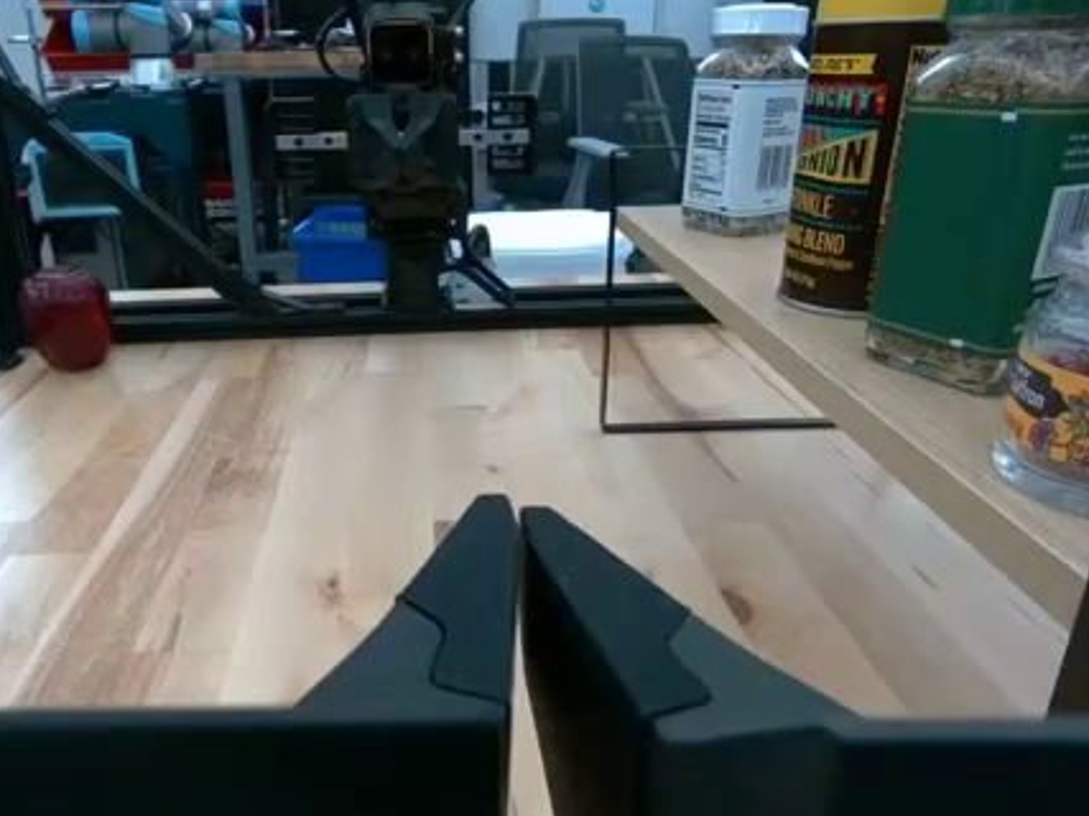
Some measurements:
If the green-lidded jar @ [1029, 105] is to end up where the red ball is now, must it go left or right in the camera view? Return JSON.
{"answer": "left"}
If the two were slid sideways, each keeping its distance from the camera, until they overlapped in the picture, which of the green-lidded jar or the red ball would be partly hidden? Return JSON.
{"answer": "the red ball"}
True or false: from the camera, it is false that the red ball is left of the green-lidded jar? Return JSON.
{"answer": "false"}
